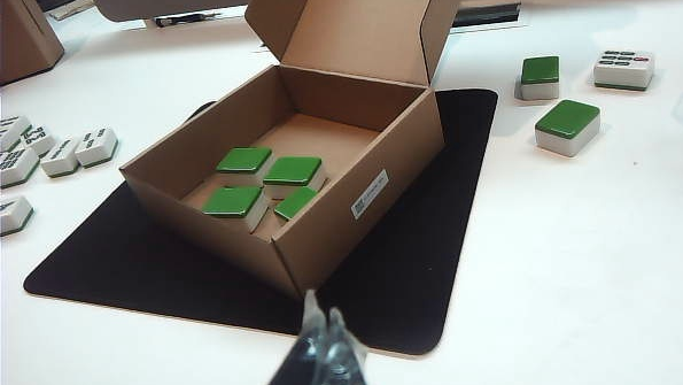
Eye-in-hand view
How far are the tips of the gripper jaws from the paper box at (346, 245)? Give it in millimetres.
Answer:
284 millimetres
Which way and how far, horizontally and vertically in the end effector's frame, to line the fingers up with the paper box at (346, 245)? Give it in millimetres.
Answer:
left: 15 millimetres, down: 190 millimetres
